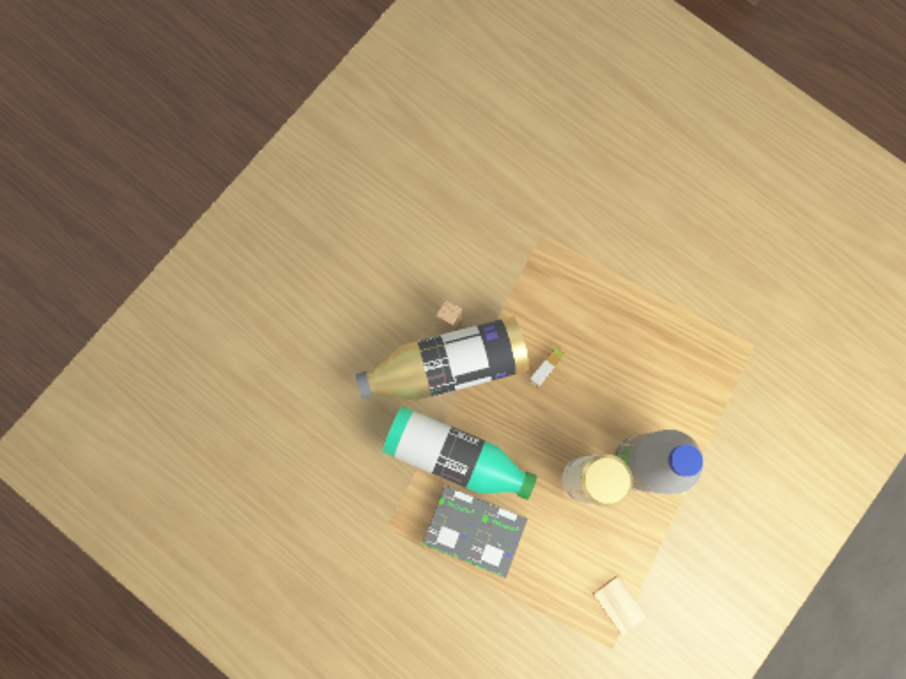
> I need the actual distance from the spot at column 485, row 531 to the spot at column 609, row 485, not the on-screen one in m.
about 0.17 m
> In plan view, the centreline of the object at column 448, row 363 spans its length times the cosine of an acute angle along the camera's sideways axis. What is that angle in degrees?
about 15 deg
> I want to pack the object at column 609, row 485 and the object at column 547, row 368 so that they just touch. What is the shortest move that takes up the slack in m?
about 0.09 m
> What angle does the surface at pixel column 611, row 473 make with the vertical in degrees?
about 90 deg
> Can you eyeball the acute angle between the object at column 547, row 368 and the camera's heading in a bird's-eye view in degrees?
about 35 deg
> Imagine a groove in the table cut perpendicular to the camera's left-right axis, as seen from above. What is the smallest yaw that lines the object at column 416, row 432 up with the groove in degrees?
about 71 deg
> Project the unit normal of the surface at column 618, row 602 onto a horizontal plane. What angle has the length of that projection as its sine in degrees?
about 0 deg
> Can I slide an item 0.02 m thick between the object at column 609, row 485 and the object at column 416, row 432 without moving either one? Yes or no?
yes
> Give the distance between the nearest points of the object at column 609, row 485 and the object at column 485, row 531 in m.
about 0.06 m
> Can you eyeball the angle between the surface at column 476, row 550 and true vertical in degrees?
about 90 deg
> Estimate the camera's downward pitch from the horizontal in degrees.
about 80 deg
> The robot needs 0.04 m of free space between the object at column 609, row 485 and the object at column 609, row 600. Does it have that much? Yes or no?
yes
